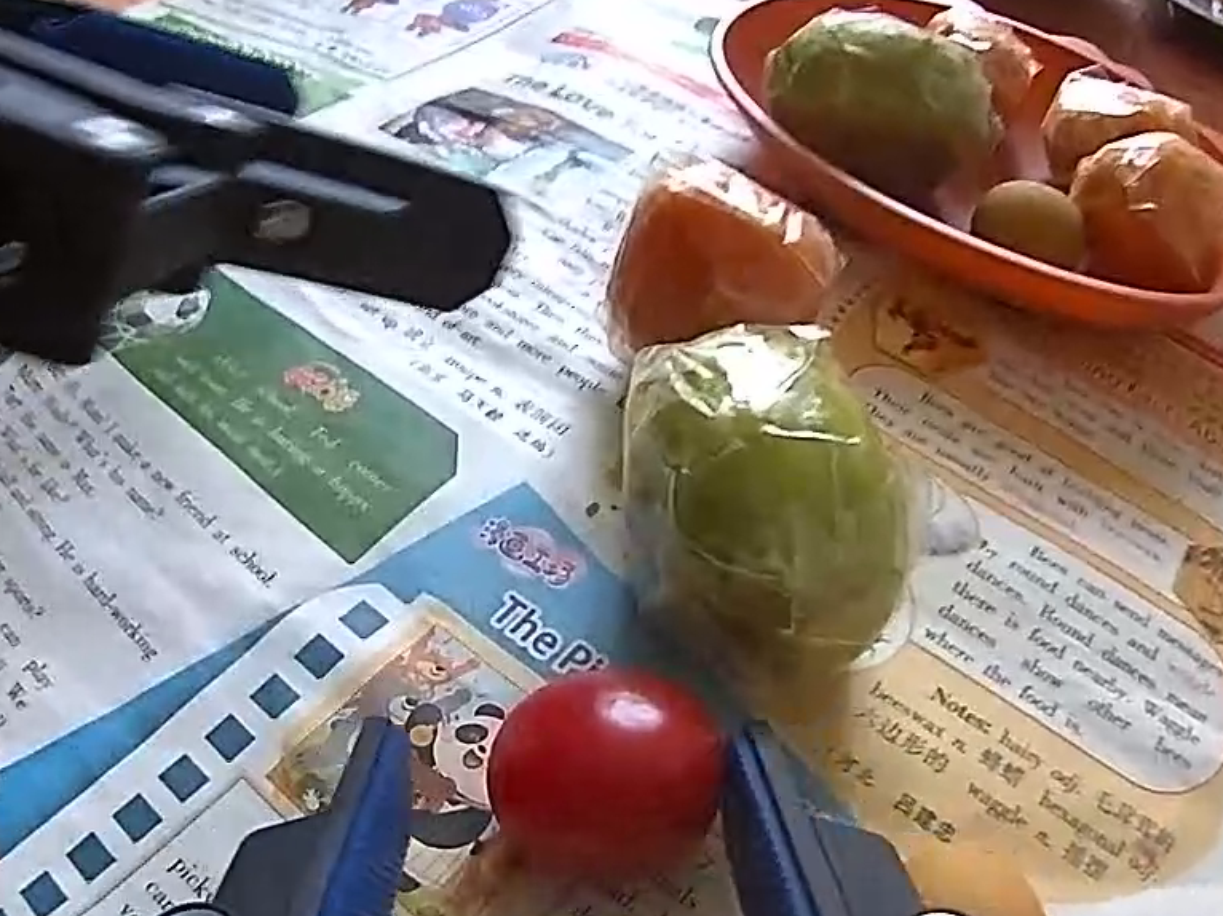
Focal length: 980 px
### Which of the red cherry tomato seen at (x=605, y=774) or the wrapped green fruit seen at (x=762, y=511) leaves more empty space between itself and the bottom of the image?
the wrapped green fruit

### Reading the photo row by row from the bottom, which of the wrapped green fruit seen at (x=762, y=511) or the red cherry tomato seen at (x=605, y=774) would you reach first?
the red cherry tomato

